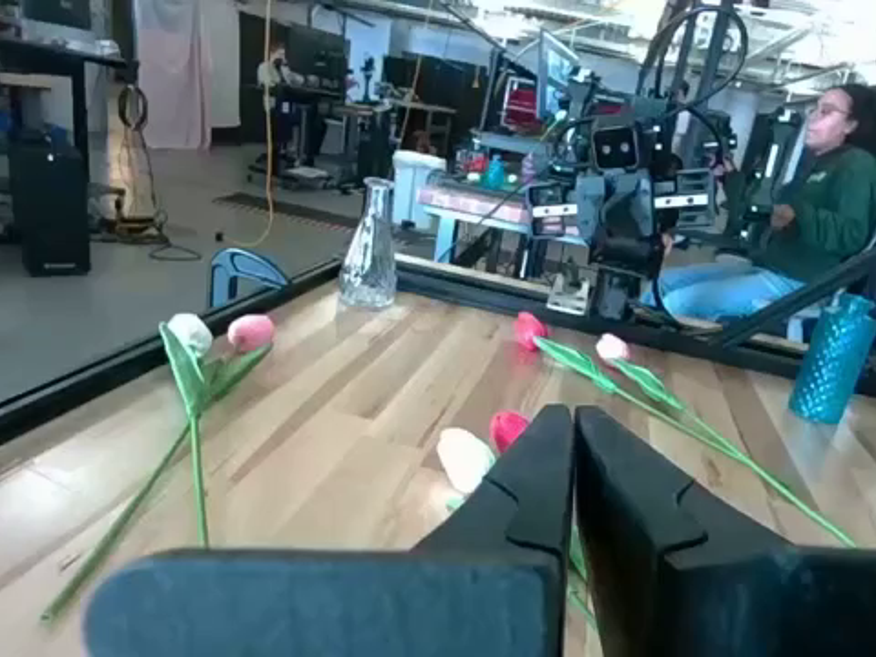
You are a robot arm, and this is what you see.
What is the depth gap between the gripper fingertips and the green leaf at <183, 362>, along the approach direction only? 11.5 inches
how far left or right do the fingers have to go to be in line with the green leaf at <183, 362> left 10.0 inches
can u tell if the stem at <110, 539> is left or right of gripper left
In the tool frame, what's the up-or-down component of the offset to the stem at <110, 539> from the tool axis? down 5.9 inches
Along the tool's pointing axis, how far past the tip is the stem at <110, 539>? 6.0 inches
